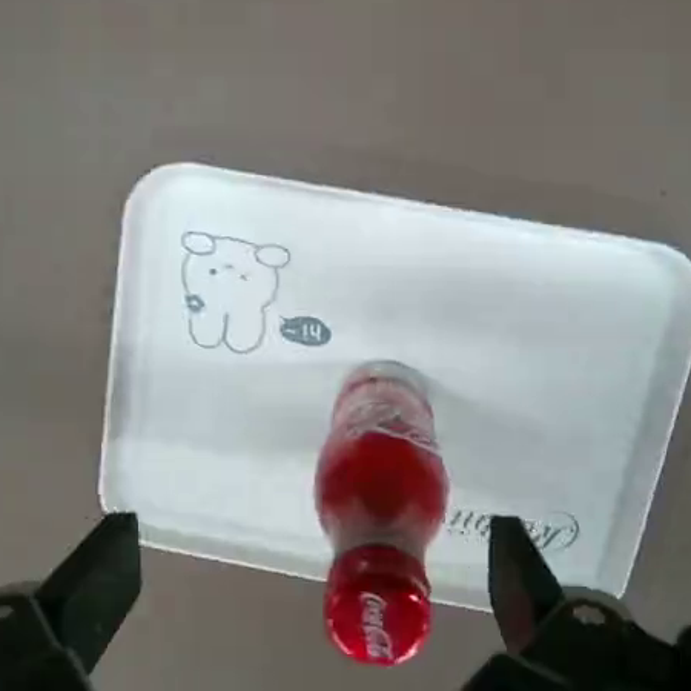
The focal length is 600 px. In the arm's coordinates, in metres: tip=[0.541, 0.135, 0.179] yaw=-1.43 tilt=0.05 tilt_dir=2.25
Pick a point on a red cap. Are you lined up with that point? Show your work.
Red cap: at (378, 622)
Spot straight below the gripper: (340, 432)
Offset right in the picture ≈ 0.016 m
Offset up in the picture ≈ -0.023 m
Picture right, in the arm's axes = (cos(yaw), sin(yaw)) = (cos(-1.43), sin(-1.43)) = (0.140, -0.990)
Picture up, in the arm's axes = (-sin(yaw), cos(yaw)) = (0.990, 0.140)
Move = offset right · picture right + offset up · picture up = 0.016 · (0.140, -0.990) + (-0.023) · (0.990, 0.140) = (-0.021, -0.019) m
Target = tip + move = (0.541, 0.135) + (-0.021, -0.019) = (0.520, 0.116) m
Length of the move = √((-0.021)² + (-0.019)²) = 0.028 m
Lined up (within 0.02 m)? 0.028 ≥ 0.02, so no
